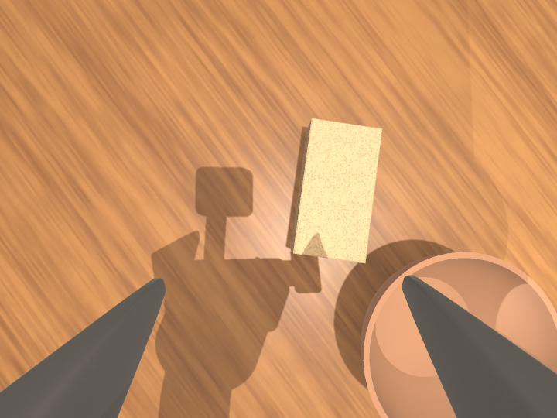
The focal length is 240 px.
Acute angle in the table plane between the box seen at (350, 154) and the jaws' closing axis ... 81°
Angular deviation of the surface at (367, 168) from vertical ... 90°
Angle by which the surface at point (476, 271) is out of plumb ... 28°
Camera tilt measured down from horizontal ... 87°
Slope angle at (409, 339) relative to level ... 0°
